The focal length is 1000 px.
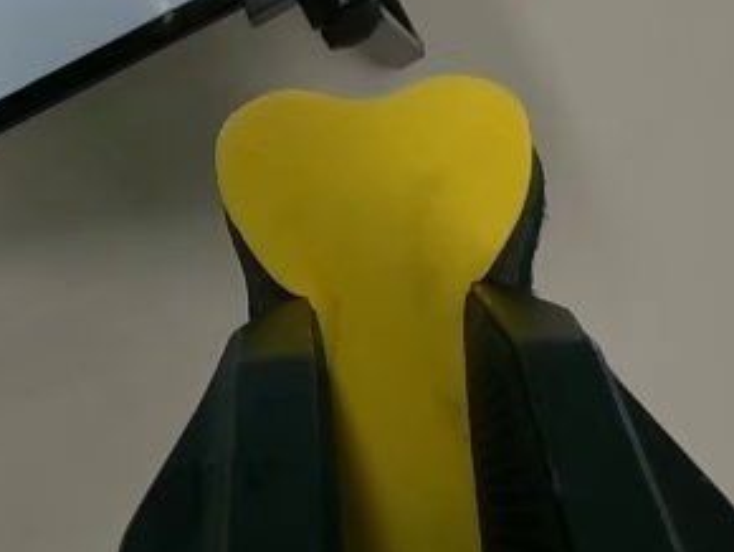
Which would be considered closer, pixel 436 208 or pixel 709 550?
pixel 709 550

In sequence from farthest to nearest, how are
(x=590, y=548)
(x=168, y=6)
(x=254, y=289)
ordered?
(x=168, y=6), (x=254, y=289), (x=590, y=548)

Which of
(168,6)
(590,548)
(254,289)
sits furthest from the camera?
(168,6)

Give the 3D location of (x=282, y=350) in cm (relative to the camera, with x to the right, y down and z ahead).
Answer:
(-0.7, 0.6, 7.9)

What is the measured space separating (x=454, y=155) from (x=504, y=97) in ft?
0.03

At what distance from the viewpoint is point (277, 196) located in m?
0.10

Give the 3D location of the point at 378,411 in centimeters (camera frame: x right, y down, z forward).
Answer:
(0.1, 1.2, 8.9)

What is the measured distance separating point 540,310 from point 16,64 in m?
0.10

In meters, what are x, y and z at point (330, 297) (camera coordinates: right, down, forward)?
(-0.004, 0.002, 0.095)

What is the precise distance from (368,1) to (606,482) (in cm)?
10.3

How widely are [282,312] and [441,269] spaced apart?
0.055 feet

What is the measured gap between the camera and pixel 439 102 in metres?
0.11

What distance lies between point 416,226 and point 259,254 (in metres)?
0.02

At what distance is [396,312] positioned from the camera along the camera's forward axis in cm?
9.5

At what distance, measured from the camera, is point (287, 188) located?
10.2 centimetres

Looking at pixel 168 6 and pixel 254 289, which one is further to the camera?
pixel 168 6

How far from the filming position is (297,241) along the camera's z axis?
99 mm

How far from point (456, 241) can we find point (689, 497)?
0.04 meters

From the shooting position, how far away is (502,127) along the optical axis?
0.11 m

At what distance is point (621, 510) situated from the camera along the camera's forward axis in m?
0.07

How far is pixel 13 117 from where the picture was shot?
155 millimetres

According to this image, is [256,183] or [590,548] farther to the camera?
[256,183]

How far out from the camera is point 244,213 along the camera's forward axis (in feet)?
0.33
